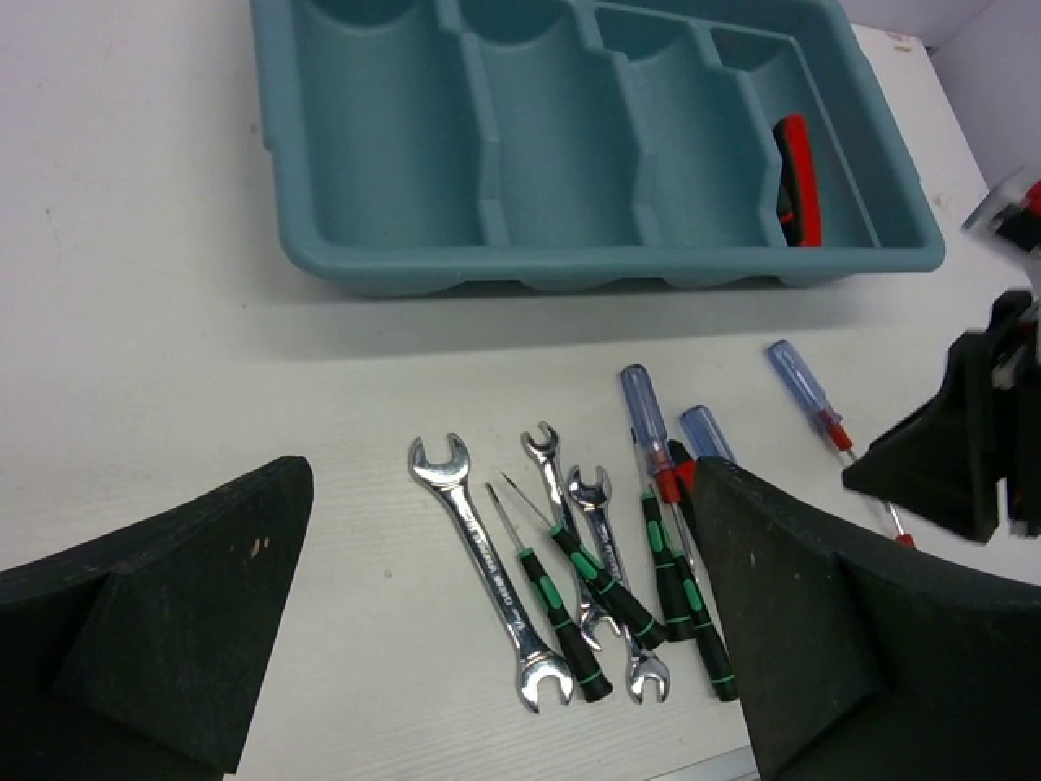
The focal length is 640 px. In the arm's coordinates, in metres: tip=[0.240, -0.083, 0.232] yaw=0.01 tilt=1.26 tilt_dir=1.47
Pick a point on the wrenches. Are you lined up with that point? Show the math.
Wrenches: at (487, 563)
Going straight down, the gripper lands at: (375, 566)
Error right in the image: about 0.066 m
Error up in the image: about 0.003 m
Image right, in the arm's axes = (cos(yaw), sin(yaw)) = (cos(0.01), sin(0.01)) = (1.000, 0.010)
Image up, in the arm's axes = (-sin(yaw), cos(yaw)) = (-0.010, 1.000)
Move = error right * image right + error up * image up = 0.066 * (1.000, 0.010) + 0.003 * (-0.010, 1.000) = (0.066, 0.004) m
Target = tip + move = (0.240, -0.083) + (0.066, 0.004) = (0.306, -0.079) m
Length of the move = sqrt(0.066^2 + 0.004^2) = 0.066 m
Lined up (within 0.02 m)? 0.066 >= 0.02, so no
